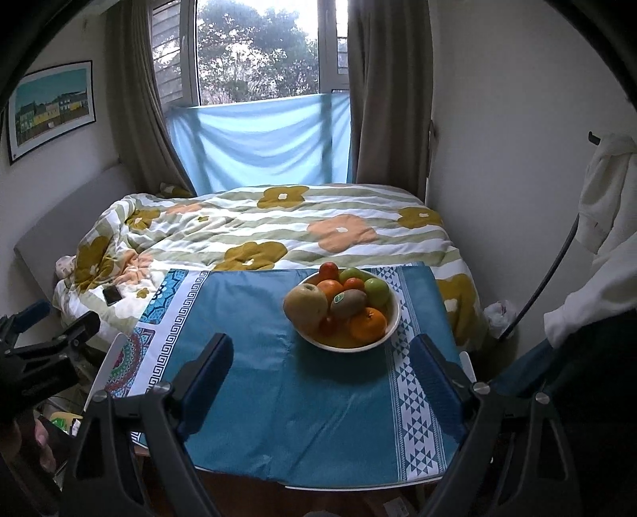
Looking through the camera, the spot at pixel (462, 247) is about 110.9cm away.
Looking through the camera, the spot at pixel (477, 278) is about 98.2cm away.
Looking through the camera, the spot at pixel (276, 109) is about 135.5cm away.
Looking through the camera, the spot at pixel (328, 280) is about 45.8cm away.
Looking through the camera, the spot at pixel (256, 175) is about 162.6cm away.
